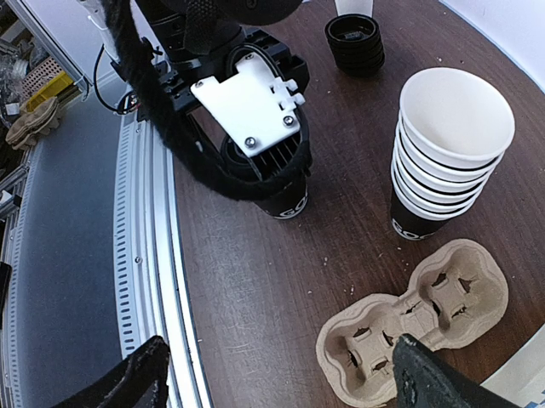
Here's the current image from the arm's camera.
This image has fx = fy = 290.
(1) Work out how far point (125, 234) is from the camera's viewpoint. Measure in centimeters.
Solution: Depth: 42.5 cm.
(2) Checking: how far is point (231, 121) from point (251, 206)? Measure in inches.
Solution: About 9.3 in apart.
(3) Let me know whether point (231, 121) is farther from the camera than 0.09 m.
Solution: Yes.
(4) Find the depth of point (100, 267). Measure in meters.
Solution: I'd estimate 0.408 m.
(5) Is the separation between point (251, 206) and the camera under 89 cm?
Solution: Yes.
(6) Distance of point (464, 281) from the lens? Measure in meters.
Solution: Depth: 0.282 m.
